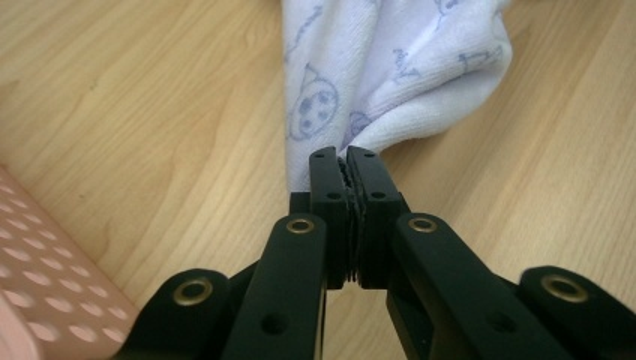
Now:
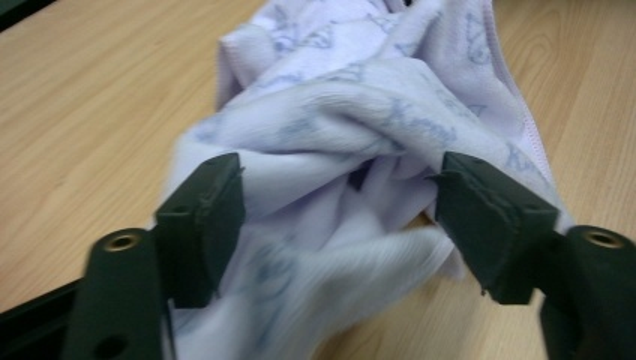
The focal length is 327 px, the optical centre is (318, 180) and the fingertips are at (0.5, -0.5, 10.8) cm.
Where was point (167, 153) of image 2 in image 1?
[194, 56]
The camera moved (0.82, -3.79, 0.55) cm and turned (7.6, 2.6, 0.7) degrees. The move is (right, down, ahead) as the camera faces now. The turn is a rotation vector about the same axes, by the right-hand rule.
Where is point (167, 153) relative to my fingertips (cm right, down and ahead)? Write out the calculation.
Same point in image 1: (194, 56)
Lens distortion: small
With the camera's turn undone = (194, 56) rotated by (-7.6, -2.6, -0.7) degrees = (181, 103)
Disparity in y = 103 - 153 = -50 px
Pixels from centre = 103 - 180 = -77 px
Depth = (focal length × move down - pixels from centre × move ahead) / disparity = (327 × (-3.79) - (-77) × 0.55) / (-50) = (-1239.33 - (-42.35)) / (-50) = -1196.98 / (-50) = 23.9 cm
Right of the camera = (x - centre x) × depth / focal length = (167 - 318) × 23.9 / 327 = -11.0 cm
Down from the camera = (y - centre y) × depth / focal length = (153 - 180) × 23.9 / 327 = -2.0 cm
Offset = (right, down, depth) - fingertips = (-11.0, -2.0, 23.9) - (0.5, -0.5, 10.8) = (-11.5, -1.5, 13.1) cm
Is that point where the fingertips would close? no
